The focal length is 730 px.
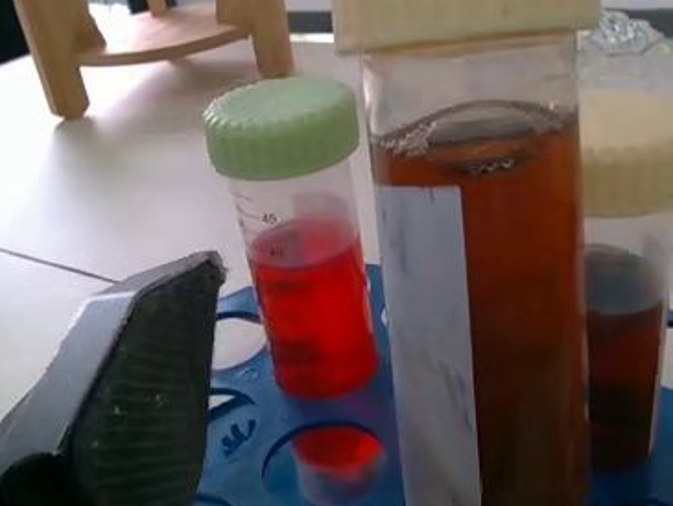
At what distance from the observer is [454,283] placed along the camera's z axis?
0.096m

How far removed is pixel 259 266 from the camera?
6.91 inches

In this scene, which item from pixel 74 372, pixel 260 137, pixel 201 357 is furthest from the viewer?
pixel 260 137

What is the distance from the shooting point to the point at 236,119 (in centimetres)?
16.5

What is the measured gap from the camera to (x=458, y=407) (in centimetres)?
10.3

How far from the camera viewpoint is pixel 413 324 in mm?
102

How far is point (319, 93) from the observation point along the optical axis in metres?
0.177

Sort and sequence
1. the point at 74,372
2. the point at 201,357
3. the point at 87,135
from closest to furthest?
the point at 74,372 < the point at 201,357 < the point at 87,135

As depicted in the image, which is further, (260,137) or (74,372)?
(260,137)

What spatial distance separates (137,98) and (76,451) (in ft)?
1.893

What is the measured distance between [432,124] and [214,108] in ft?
0.310

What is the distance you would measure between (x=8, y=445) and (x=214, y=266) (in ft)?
0.136

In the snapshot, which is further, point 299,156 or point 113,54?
point 113,54

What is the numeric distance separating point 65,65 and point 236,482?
0.501 m

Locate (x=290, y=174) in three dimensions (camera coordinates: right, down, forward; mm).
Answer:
(-10, -18, 164)

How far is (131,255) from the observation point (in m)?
0.368

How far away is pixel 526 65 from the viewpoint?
88 millimetres

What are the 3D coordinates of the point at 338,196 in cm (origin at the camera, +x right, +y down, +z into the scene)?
(0.0, -1.4, 17.7)

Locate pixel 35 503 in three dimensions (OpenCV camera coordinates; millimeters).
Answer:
(-25, 21, 61)

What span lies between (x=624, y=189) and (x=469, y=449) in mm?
49

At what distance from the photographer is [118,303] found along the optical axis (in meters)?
0.078

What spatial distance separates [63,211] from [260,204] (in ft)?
0.973
